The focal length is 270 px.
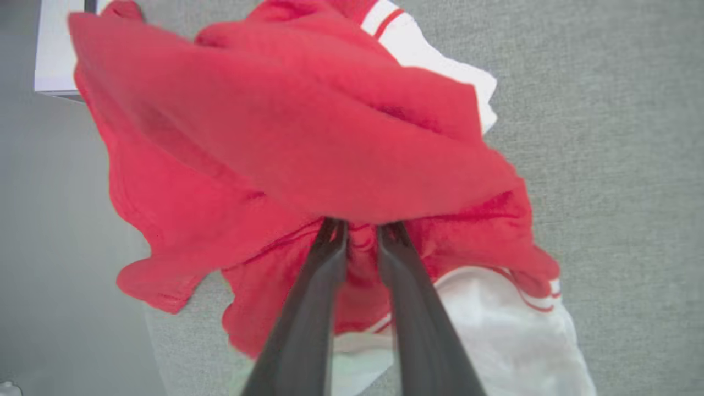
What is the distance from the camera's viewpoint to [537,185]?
0.443ft

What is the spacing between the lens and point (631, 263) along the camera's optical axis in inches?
5.09

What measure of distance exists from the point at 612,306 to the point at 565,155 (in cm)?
8.3

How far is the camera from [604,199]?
13.0cm

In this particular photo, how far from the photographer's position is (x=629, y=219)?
12.8 cm

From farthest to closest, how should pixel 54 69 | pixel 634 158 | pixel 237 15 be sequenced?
1. pixel 54 69
2. pixel 237 15
3. pixel 634 158

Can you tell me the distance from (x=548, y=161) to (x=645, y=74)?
0.064 m

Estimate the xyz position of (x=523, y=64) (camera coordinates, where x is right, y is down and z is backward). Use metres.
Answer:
(0.088, -0.064, -0.134)

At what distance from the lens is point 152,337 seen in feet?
0.642

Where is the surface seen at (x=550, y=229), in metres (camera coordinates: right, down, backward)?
(0.102, 0.021, -0.135)

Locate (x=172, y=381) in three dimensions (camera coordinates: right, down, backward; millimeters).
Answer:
(-133, 144, -193)

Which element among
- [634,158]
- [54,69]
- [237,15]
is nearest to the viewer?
[634,158]

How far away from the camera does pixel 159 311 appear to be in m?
0.191

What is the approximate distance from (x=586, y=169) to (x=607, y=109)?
0.031 metres

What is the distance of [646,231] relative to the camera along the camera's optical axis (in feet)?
0.417

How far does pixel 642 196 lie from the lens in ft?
0.415

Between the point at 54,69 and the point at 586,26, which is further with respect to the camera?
the point at 54,69

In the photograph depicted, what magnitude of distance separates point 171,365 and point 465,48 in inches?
11.25

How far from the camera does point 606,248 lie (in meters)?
0.131

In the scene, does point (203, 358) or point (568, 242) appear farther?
point (203, 358)

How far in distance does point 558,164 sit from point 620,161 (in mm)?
30

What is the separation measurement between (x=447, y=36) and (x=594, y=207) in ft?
0.379

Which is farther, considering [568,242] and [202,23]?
[202,23]
